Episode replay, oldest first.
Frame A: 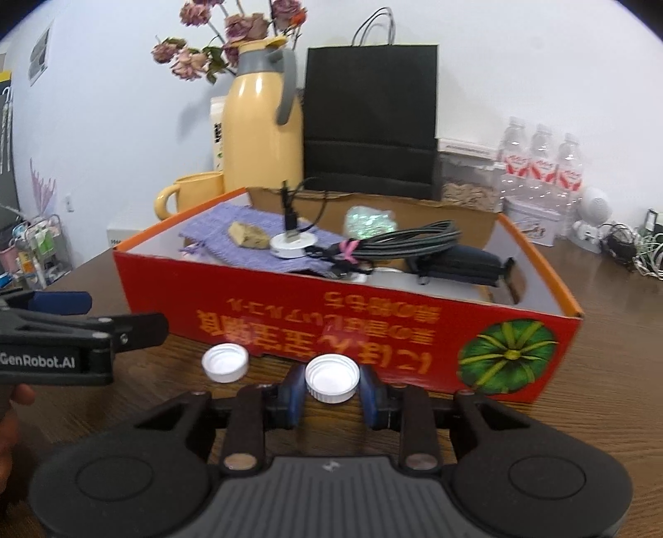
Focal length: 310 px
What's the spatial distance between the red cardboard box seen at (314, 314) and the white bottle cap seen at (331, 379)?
4.9 cm
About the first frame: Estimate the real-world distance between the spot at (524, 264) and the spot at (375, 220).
15.9 cm
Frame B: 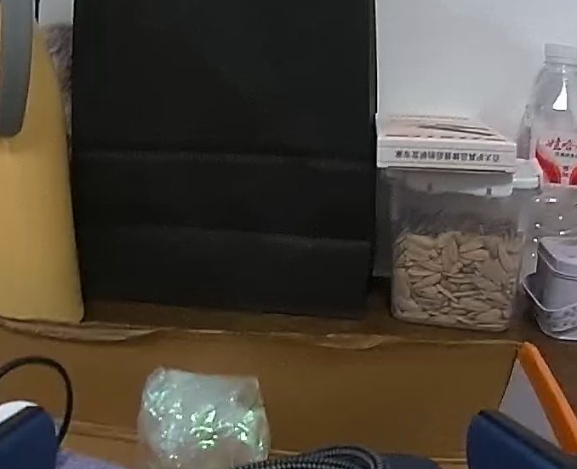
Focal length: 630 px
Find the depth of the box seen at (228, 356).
30.5 cm
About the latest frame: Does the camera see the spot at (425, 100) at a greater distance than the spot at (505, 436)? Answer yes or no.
Yes
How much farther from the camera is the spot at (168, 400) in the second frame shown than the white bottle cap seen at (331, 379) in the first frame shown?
13.8 cm
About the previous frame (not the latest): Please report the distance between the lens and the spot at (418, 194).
51.7 cm
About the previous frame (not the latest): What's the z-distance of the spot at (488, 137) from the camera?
51.3 cm
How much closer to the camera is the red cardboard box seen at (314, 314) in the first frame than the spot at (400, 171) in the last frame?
28.3 cm
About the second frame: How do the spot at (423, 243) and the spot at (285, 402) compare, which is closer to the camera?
The spot at (285, 402)
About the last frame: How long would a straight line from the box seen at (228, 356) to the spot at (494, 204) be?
24.2 cm
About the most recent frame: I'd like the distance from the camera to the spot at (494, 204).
44.5 cm
